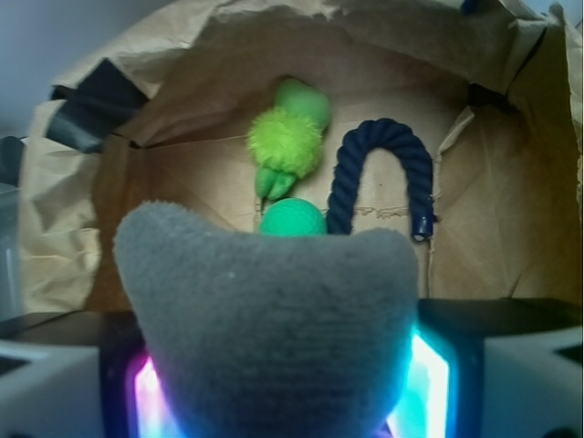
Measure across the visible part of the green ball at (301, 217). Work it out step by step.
Physical size ~ 3.6 cm
Endpoints: (263, 217), (323, 217)
Apparent size = 323 - 263 = 60 px
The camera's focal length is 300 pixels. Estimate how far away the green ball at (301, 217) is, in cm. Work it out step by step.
Distance = focal length * physical size / apparent size = 300 * 3.6 / 60 = 18.0 cm
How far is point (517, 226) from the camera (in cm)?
18.3
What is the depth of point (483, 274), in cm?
18.9
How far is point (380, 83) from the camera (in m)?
0.198
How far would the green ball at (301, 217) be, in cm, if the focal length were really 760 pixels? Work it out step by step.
Distance = focal length * physical size / apparent size = 760 * 3.6 / 60 = 45.6 cm
